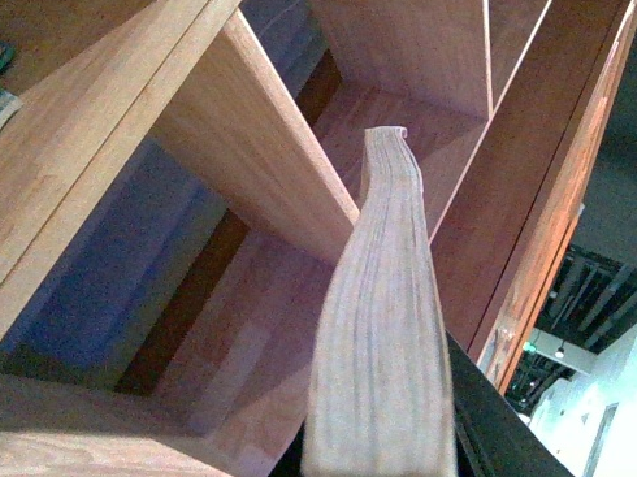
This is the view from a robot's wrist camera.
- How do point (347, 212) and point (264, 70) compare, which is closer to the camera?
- point (264, 70)
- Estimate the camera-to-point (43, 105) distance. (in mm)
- ~260 mm
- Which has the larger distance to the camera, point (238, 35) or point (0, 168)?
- point (238, 35)
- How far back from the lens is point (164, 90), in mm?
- ~271 mm
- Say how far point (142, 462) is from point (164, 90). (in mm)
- ~475 mm
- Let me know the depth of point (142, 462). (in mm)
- ~597 mm
